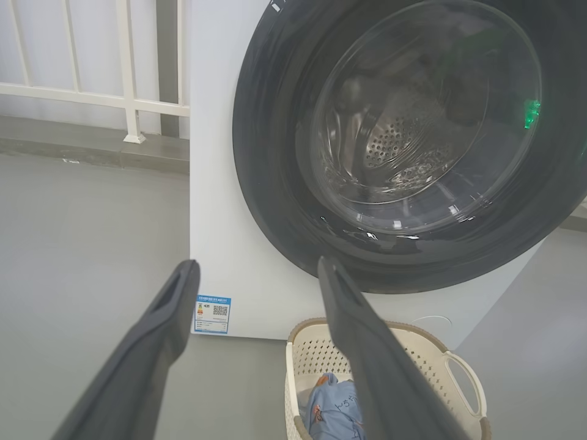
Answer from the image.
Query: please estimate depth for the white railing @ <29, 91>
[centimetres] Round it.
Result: ~91 cm
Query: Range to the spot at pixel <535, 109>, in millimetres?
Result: ~388 mm
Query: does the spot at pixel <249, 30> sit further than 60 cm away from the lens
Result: no
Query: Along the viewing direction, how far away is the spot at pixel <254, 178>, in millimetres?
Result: ~379 mm
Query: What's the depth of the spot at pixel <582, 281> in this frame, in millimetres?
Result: ~1068 mm
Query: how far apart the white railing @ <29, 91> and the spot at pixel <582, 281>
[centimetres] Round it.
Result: ~197 cm
